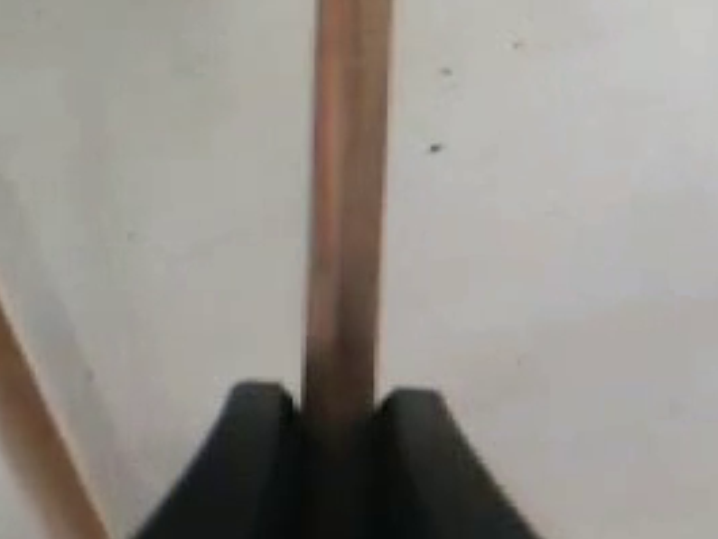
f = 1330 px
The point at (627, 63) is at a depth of twenty centimetres.
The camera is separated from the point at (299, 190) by twenty-one centimetres.
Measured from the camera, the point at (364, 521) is ten centimetres away.
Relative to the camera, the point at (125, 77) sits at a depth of twenty centimetres.
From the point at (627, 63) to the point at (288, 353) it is seven centimetres.
